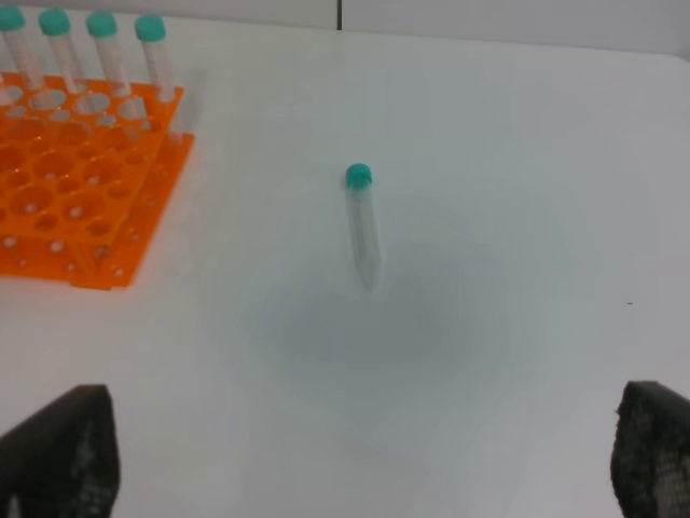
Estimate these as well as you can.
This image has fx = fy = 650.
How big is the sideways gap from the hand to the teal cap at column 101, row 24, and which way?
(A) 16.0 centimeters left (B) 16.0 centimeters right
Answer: A
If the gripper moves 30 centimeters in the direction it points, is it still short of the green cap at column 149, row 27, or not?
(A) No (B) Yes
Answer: B
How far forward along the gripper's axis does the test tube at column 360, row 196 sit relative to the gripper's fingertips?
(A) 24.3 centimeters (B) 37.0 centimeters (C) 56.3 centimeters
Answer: B
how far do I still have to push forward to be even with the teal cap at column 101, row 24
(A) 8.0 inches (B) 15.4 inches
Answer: B
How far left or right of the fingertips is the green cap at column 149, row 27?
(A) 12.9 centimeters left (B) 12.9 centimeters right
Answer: A
